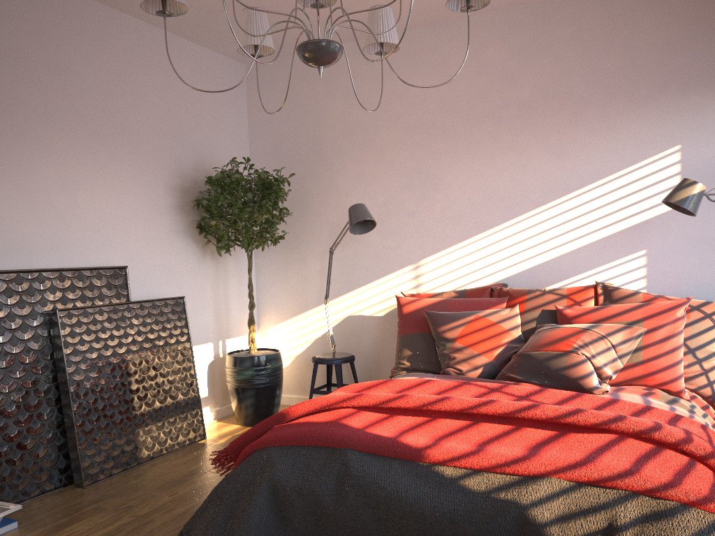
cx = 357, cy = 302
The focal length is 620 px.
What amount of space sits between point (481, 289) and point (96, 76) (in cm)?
286

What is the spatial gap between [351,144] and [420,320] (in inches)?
65.4

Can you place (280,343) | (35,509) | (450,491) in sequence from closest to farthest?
(450,491)
(35,509)
(280,343)

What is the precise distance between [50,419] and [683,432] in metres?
3.16

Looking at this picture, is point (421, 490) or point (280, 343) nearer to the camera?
point (421, 490)

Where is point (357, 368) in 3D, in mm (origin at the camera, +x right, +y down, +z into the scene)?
(3, 535, 4994)

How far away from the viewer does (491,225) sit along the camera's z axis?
14.5ft

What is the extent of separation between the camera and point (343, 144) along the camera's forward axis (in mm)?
4896

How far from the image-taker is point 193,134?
4.69 meters

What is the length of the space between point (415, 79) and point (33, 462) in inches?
140

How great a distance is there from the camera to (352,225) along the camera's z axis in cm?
428

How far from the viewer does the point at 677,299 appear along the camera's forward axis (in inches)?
146

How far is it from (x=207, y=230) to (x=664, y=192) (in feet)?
10.5

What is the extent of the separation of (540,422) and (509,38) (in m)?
2.93

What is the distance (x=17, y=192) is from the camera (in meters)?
3.43

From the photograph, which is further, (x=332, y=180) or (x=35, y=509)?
(x=332, y=180)

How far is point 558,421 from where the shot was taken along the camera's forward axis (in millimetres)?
2352

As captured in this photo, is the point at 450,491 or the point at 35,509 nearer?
the point at 450,491

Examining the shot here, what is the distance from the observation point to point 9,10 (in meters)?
3.39

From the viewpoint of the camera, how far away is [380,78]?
185 inches

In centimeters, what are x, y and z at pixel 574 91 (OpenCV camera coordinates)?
(143, -140, 409)

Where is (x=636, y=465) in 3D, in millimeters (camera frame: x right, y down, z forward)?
(946, 554, 2098)

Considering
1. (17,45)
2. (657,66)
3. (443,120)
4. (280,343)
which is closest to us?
(17,45)
